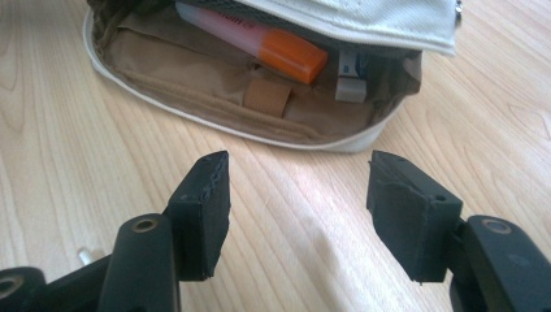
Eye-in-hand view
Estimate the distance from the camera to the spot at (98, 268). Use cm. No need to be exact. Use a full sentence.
The estimated depth of the spot at (98, 268) from the camera is 6 centimeters.
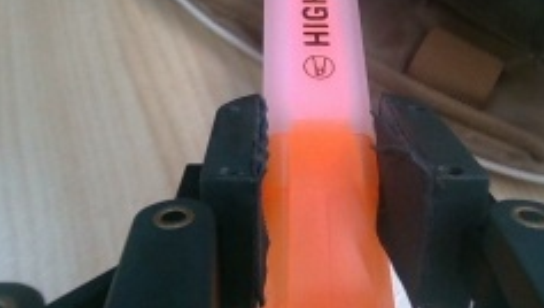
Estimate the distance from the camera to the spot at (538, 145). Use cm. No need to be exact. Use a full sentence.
The estimated depth of the spot at (538, 145) from the camera is 16 centimeters.
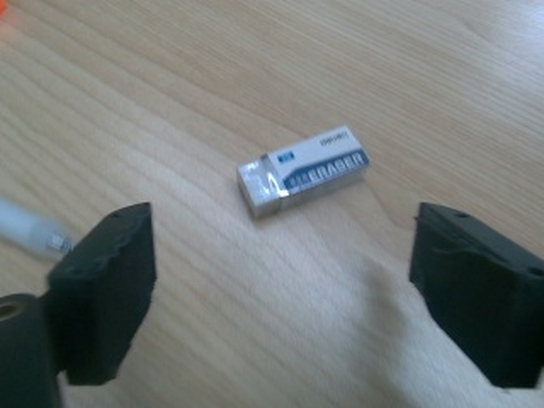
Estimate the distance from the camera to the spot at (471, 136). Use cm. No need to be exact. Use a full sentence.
The estimated depth of the spot at (471, 136) from the camera is 15 centimeters.
